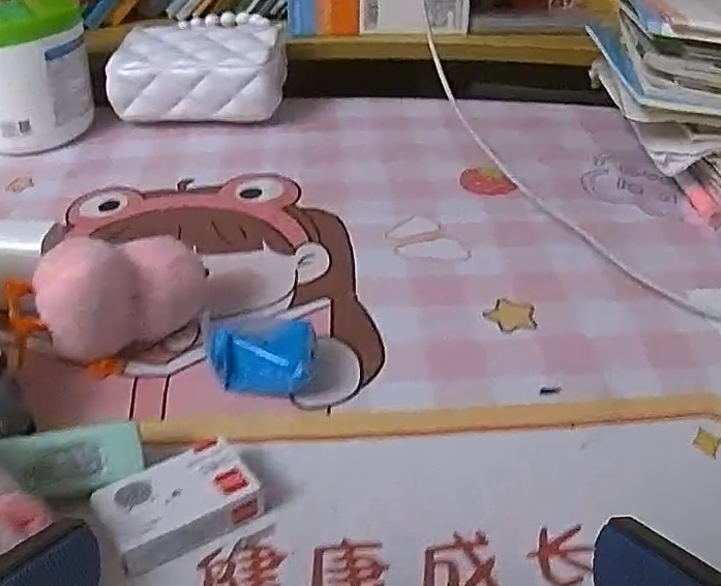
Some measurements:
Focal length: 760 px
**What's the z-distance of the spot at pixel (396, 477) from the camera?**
0.289 metres.

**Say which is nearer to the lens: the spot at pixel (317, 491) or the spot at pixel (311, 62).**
The spot at pixel (317, 491).

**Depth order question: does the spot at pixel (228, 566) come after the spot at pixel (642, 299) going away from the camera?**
No.

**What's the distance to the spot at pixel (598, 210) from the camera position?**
0.461 metres.

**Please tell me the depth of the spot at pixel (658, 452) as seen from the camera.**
0.297 metres.

